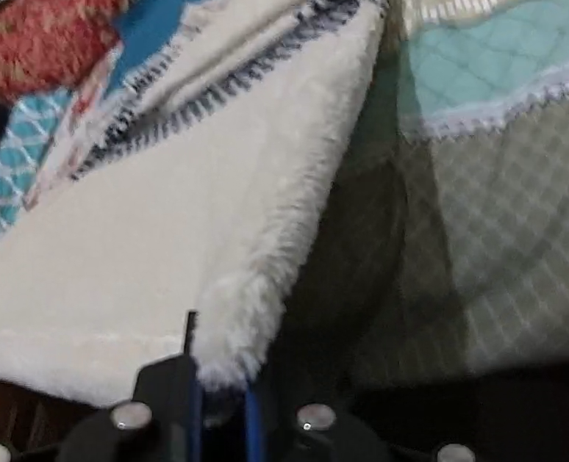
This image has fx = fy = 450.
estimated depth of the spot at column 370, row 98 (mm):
303
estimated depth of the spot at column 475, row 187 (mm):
220
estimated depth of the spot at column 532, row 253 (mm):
193
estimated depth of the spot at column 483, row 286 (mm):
204
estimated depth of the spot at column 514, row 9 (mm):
241
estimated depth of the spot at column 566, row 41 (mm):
204
